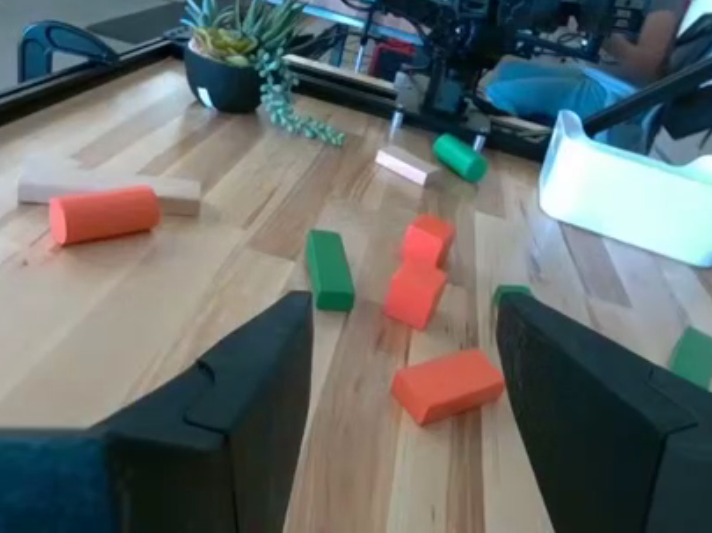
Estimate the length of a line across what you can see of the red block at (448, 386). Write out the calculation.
Physical size ≈ 3.1 cm
Opposite edges: (439, 359), (457, 412)
Size in the image = √((457 − 439)² + (412 − 359)²) = 56 px
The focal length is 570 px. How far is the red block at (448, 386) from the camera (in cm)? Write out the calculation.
Depth = focal length × physical size / size in the image = 570 × 3.1 / 56 = 31.6 cm
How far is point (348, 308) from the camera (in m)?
0.368
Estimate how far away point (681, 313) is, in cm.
47.4
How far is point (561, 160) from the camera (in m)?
0.568
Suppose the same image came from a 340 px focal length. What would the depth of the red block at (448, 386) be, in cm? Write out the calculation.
Depth = focal length × physical size / size in the image = 340 × 3.1 / 56 = 18.8 cm
